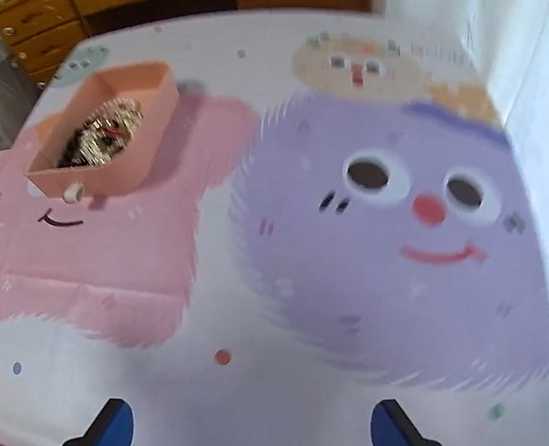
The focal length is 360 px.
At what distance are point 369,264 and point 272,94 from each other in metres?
0.233

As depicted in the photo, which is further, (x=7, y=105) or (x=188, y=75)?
(x=7, y=105)

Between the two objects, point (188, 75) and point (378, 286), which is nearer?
point (378, 286)

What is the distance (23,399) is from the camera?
24.5 centimetres

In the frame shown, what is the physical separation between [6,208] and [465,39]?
0.705m

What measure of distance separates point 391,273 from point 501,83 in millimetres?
326

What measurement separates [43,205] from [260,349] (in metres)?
0.302

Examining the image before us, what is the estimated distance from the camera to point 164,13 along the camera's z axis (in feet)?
3.029

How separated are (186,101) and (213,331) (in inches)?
11.19

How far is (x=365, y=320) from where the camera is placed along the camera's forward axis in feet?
0.874

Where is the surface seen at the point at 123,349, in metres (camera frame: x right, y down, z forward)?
(-0.127, 0.102, 0.265)

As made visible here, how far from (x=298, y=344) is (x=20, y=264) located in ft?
1.009

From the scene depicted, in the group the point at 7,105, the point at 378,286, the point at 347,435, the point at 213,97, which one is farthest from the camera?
the point at 7,105

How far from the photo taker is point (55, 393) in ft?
0.812

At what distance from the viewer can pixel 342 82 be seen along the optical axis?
0.412 meters

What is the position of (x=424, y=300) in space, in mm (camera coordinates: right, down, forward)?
(125, 58, 272)

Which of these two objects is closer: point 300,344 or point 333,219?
point 300,344

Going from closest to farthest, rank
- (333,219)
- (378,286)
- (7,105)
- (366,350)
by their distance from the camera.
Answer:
(366,350) < (378,286) < (333,219) < (7,105)

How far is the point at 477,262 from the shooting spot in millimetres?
286

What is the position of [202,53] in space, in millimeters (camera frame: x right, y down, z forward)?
(-96, -250, 470)

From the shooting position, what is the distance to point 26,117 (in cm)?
119.2

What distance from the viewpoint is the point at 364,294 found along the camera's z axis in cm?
27.7

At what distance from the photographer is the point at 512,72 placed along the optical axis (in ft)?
1.122
